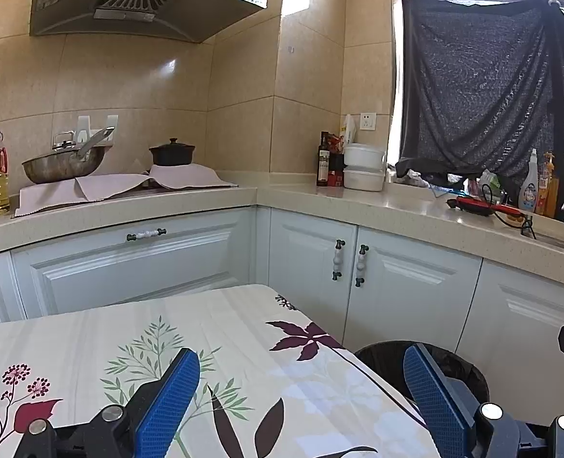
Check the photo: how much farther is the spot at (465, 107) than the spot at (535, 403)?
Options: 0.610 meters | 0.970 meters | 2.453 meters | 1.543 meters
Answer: 0.610 meters
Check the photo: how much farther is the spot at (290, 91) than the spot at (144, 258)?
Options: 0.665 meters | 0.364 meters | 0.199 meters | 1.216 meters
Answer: 0.364 meters
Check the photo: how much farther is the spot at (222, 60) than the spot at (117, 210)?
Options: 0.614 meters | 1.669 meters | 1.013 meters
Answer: 0.614 meters
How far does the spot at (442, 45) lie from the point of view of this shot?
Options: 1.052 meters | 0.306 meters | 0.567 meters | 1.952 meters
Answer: 1.052 meters
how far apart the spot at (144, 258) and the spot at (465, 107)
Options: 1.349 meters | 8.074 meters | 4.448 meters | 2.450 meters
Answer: 1.349 meters
